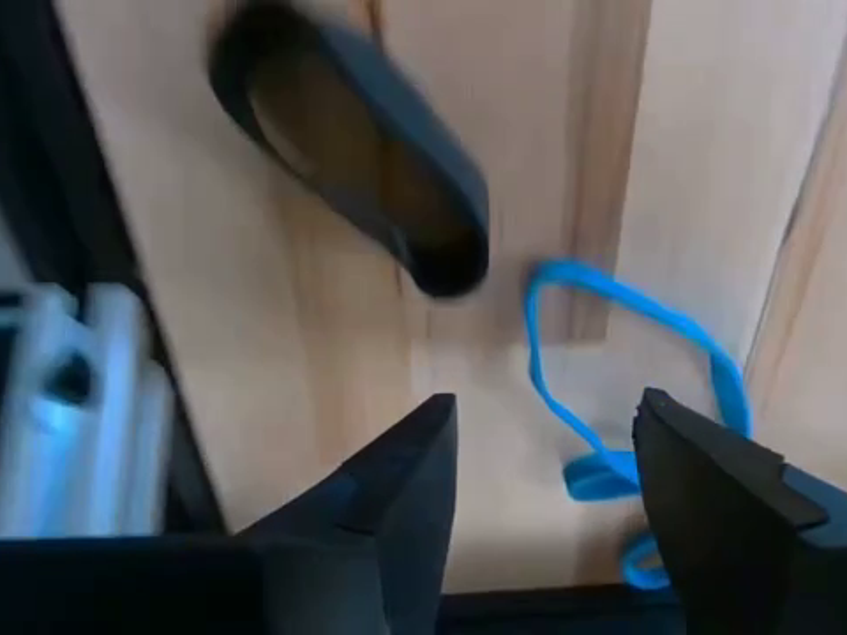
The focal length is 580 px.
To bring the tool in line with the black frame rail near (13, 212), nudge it left.
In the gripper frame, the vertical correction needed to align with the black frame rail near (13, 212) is 38 millimetres up.
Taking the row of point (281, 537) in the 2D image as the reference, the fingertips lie above it.
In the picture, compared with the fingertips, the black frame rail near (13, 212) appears higher.
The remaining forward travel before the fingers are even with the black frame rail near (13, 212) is 7 millimetres.
